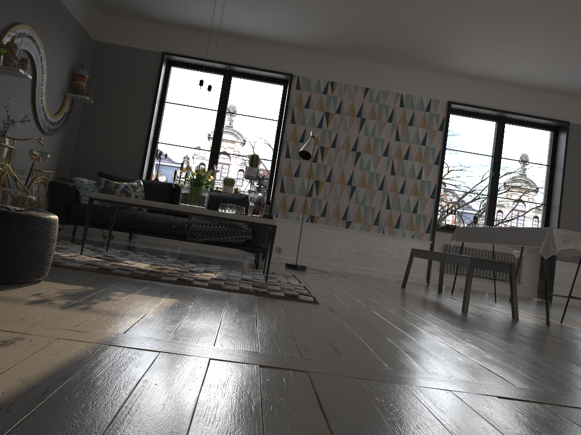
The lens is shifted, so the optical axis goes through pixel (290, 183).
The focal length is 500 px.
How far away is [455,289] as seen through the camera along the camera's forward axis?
6.82m

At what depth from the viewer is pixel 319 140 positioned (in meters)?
7.03

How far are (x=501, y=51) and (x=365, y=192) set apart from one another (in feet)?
8.13

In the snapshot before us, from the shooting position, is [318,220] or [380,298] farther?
[318,220]

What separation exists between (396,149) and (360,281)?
226 centimetres

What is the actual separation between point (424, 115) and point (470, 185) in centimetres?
3427

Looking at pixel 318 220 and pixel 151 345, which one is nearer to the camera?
pixel 151 345

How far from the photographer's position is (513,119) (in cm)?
748

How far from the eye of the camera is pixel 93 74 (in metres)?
6.86

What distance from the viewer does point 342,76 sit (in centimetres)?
713

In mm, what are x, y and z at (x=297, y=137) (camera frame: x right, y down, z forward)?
(99, -634, 7010)

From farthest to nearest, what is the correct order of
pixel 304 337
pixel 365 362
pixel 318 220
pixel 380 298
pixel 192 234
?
pixel 318 220 → pixel 192 234 → pixel 380 298 → pixel 304 337 → pixel 365 362

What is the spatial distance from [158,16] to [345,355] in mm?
5913

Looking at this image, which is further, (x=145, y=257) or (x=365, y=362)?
(x=145, y=257)

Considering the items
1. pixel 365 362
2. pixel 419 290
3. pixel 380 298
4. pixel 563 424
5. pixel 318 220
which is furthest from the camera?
pixel 318 220

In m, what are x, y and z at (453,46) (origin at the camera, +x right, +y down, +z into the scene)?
(2.02, -1.70, 6.21)

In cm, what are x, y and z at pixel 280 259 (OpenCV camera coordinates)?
(-14, 104, 683)

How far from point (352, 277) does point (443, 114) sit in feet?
9.22

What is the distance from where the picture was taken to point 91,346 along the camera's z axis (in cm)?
152

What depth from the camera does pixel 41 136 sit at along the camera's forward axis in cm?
573

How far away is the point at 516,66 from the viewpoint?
6.55 m

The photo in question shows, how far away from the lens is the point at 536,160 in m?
39.8

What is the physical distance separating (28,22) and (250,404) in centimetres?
504
